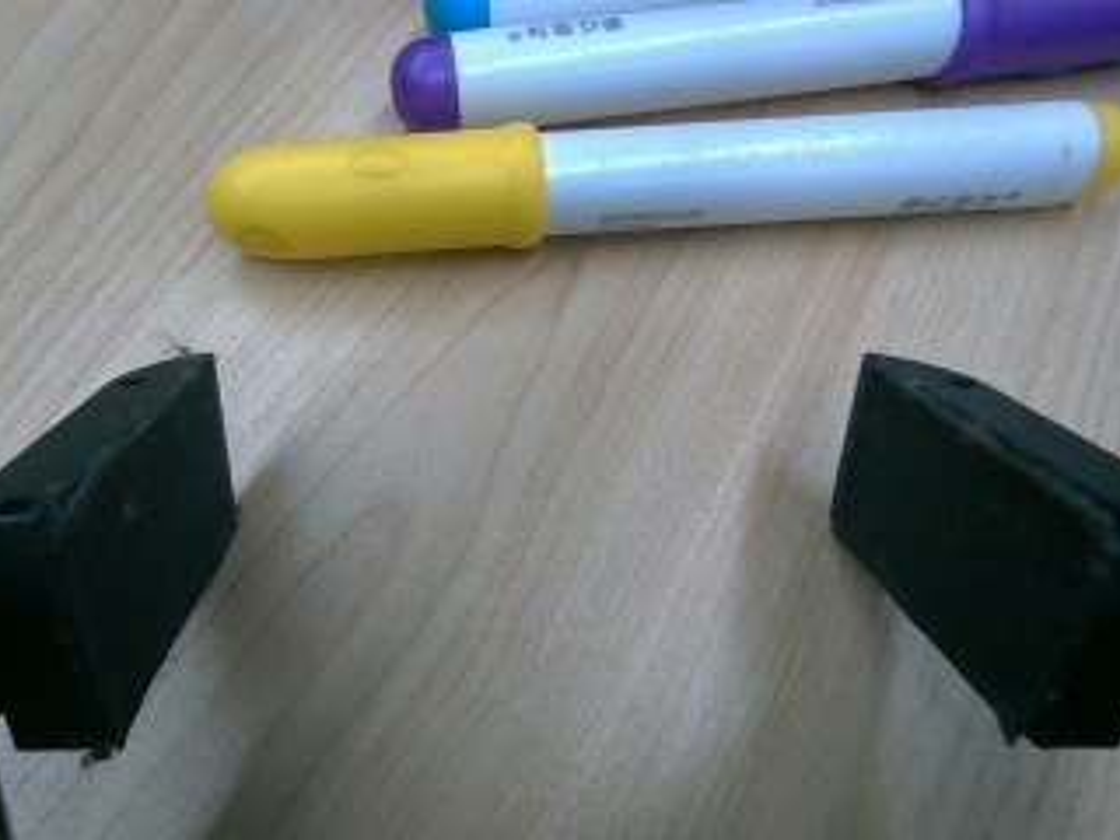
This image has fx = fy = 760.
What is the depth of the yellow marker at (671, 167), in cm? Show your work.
Real size ~ 1.4 cm
Opposite edges: (669, 126), (675, 227)
Size in pixels = sqrt((675 - 669)**2 + (227 - 126)**2) = 101 px
Distance from the camera = focal length * real size / size in pixels = 760 * 1.4 / 101 = 10.5 cm
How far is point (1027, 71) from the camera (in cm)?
12.3
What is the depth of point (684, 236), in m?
0.118
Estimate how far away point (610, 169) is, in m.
0.105
